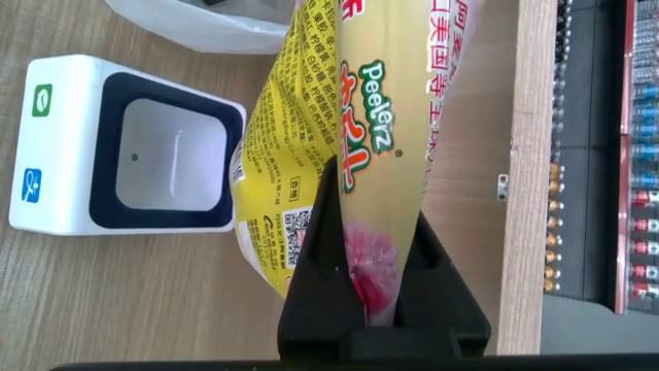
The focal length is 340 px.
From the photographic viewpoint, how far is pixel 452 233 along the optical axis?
1.126 feet

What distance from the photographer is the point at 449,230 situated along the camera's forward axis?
0.348 meters

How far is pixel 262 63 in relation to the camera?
33.6 centimetres

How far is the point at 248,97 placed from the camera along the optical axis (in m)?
0.324

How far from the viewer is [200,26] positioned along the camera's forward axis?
21.6 cm

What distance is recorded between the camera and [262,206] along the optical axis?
130mm

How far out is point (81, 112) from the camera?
0.571 ft
